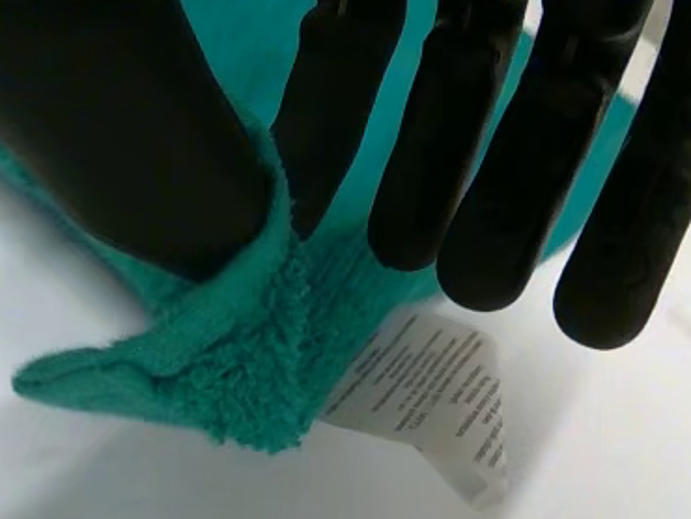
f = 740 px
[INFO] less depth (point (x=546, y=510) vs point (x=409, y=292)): Point (x=546, y=510).
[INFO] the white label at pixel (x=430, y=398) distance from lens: 18.8 cm.
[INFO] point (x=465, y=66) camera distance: 13.6 cm.
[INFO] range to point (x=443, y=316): 21.1 cm.
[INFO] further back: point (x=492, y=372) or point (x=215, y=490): Point (x=492, y=372).
